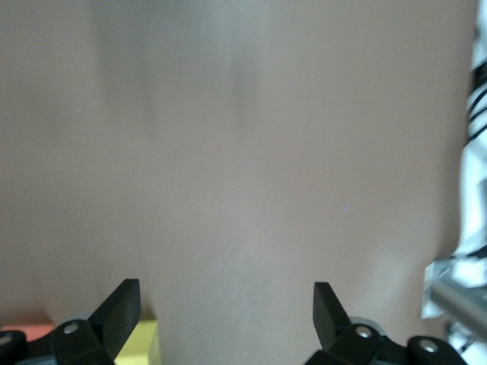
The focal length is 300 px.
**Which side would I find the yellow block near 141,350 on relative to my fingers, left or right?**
left

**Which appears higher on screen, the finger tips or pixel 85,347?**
the finger tips

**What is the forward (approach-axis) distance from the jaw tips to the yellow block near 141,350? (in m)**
around 0.147 m

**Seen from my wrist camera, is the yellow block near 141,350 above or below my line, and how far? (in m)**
0.133 m down

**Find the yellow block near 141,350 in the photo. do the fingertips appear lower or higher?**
higher

